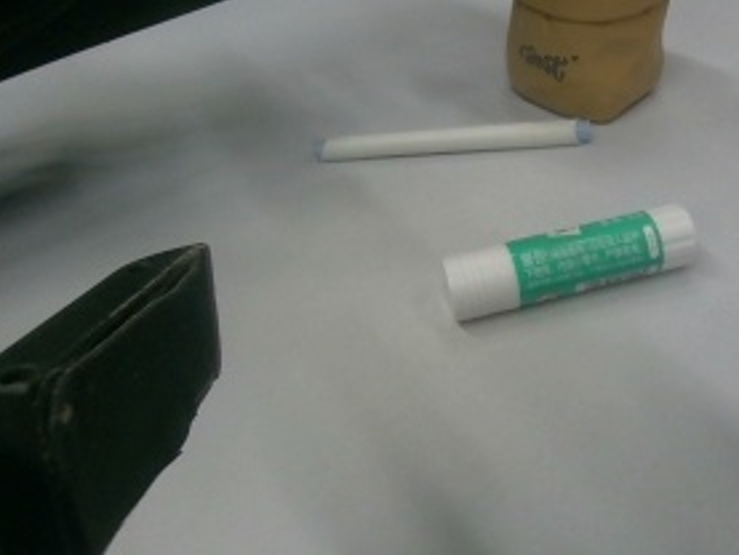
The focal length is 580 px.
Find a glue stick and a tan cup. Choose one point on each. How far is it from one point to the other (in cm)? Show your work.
Glue stick: pixel (537, 268), depth: about 21.3 cm
Tan cup: pixel (588, 22), depth: about 27.1 cm
Gap across the image: about 11.7 cm
Depth gap = 27.1 - 21.3 = 5.8 cm
Distance = sqrt(gap across the image^2 + depth gap^2) = sqrt(11.7^2 + 5.8^2) = 13.1 cm
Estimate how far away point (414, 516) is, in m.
0.18
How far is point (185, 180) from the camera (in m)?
0.32
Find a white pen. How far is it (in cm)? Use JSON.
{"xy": [564, 132], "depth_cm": 29.3}
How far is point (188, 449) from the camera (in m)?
0.20
